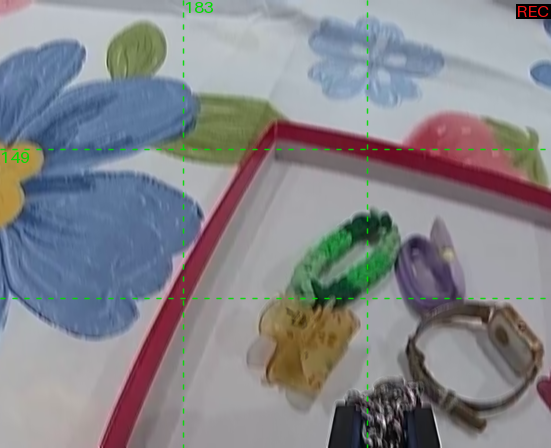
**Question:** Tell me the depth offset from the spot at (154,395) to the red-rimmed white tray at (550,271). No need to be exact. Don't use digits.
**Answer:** Seven centimetres

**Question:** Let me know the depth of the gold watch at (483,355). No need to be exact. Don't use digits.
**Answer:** Twenty-one centimetres

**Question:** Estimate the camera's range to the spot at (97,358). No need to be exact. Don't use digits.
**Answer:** Nineteen centimetres

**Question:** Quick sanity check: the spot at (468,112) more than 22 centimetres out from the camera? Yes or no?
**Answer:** Yes

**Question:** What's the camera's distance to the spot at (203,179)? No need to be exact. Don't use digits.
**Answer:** Twenty-eight centimetres

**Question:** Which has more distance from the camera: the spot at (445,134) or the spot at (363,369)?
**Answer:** The spot at (445,134)

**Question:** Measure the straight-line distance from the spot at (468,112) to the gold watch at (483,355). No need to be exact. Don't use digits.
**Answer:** Twenty-one centimetres

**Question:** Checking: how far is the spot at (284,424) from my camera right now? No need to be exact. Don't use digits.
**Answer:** Nineteen centimetres

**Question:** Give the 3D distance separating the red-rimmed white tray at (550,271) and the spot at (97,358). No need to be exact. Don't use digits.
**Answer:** Twenty-five centimetres

